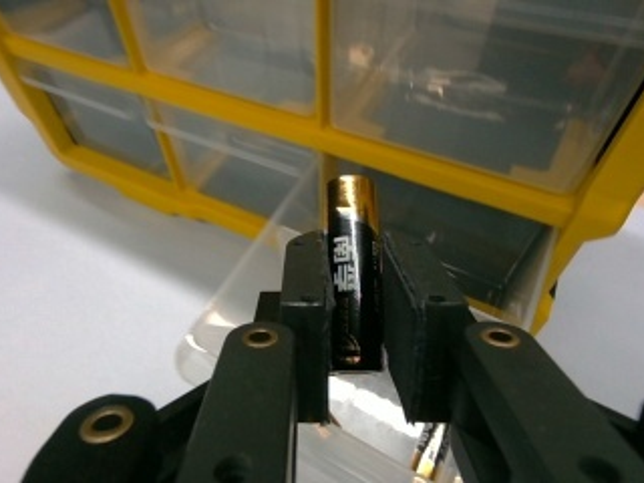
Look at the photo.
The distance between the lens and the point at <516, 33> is 0.149 metres.
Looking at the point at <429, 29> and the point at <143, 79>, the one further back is the point at <143, 79>.
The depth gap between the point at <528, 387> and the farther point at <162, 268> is 0.254 metres.
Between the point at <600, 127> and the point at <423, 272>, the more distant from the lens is the point at <600, 127>.
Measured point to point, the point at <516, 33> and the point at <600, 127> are 0.046 metres apart.
